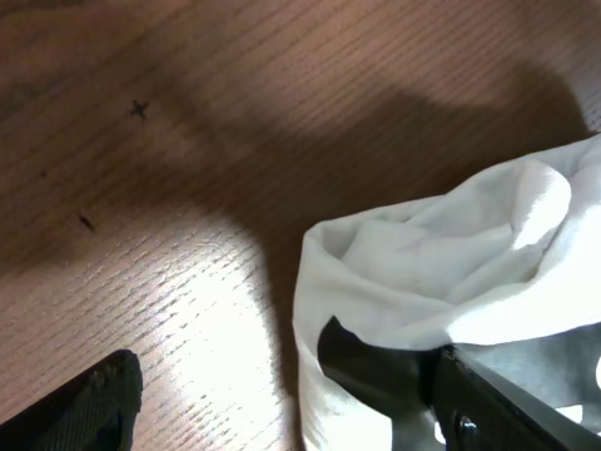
Point x=226, y=31 has a depth from the camera of 0.13 m.
The z-distance from the camera to point x=556, y=298 is 0.11 m.
Looking at point x=79, y=133 and point x=307, y=118, the camera sits closer to point x=79, y=133.
The camera is separated from point x=251, y=244 by 0.14 m.
In the real scene, point x=226, y=31 and point x=251, y=244 are separated by 0.07 m, point to point.
The 3D distance between point x=79, y=133 and point x=430, y=386 comes to 0.12 m.
